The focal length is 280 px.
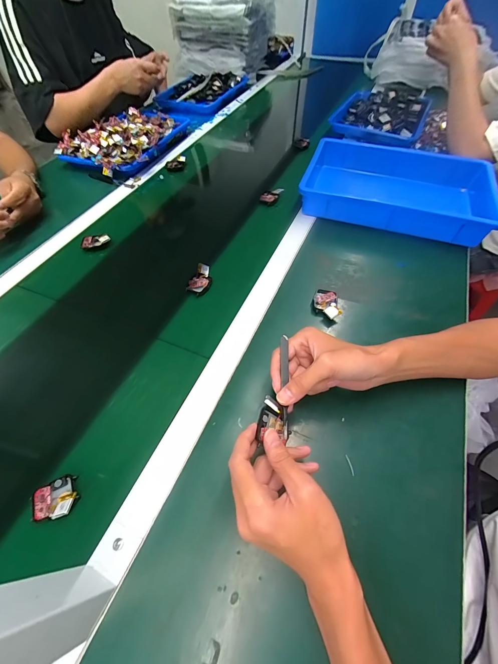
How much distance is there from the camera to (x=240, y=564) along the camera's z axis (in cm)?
27.6

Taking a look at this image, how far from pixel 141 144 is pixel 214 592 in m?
0.902

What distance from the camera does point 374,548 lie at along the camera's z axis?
28.4cm

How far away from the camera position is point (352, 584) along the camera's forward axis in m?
0.220

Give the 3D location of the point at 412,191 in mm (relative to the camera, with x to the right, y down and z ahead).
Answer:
(401, -346, 686)

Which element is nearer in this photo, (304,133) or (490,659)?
(490,659)

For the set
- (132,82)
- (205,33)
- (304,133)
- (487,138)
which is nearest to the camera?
(487,138)

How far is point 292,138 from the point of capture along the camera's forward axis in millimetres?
1636

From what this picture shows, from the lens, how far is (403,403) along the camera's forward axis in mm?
360

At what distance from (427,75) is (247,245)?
1.100 meters

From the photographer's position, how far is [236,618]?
0.255 metres

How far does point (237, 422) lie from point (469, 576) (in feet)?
1.129

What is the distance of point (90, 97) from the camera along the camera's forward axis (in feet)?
2.625

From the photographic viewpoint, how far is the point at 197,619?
25.5 centimetres

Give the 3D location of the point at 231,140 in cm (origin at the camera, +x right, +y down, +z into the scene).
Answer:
(-8.4, -90.5, 132.0)

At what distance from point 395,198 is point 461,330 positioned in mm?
496

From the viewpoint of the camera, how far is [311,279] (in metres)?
0.491

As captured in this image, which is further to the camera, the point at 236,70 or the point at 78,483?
the point at 236,70

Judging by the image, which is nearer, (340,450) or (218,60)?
(340,450)

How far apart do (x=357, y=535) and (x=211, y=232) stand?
1.253m

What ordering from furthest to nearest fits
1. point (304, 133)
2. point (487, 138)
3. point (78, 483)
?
point (304, 133), point (487, 138), point (78, 483)

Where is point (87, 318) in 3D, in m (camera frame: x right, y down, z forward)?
(-0.296, -0.025, 0.513)

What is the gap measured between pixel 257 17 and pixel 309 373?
1378 millimetres
